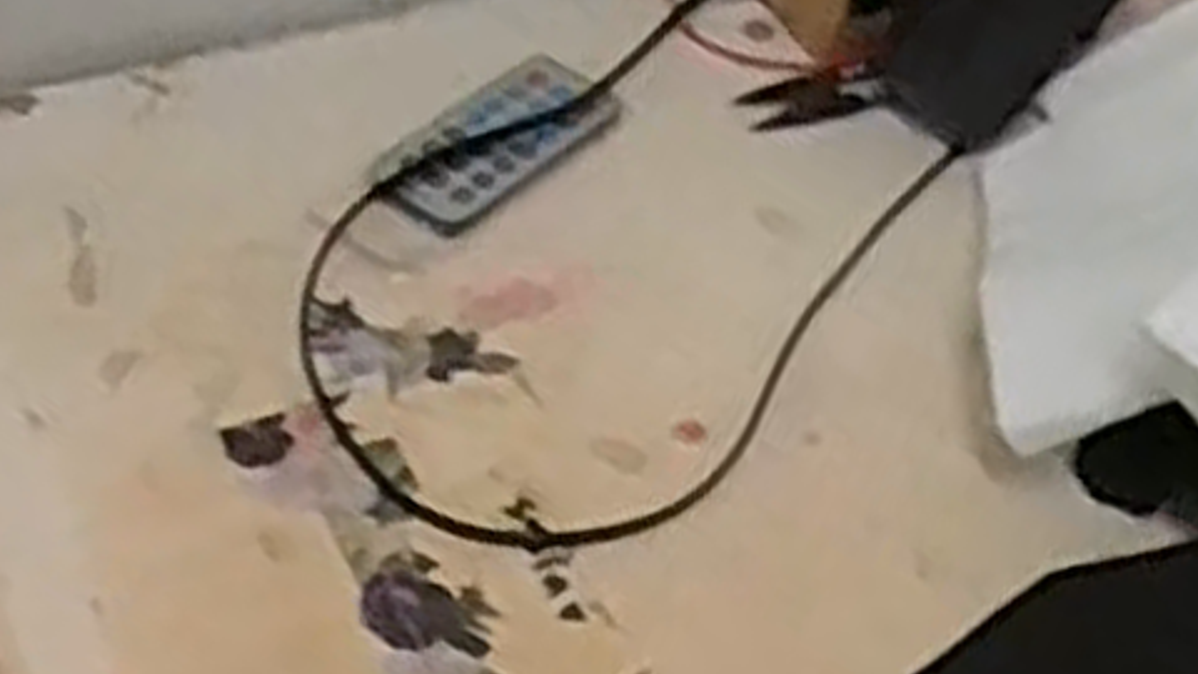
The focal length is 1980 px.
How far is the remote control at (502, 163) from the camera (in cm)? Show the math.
Edge pixels: (400, 212), (586, 76)
Actual size across the view ≈ 7.2 cm
Apparent size = sqrt((586 - 400)^2 + (212 - 76)^2) = 230 px
Depth = focal length * actual size / apparent size = 1980 * 7.2 / 230 = 62.0 cm
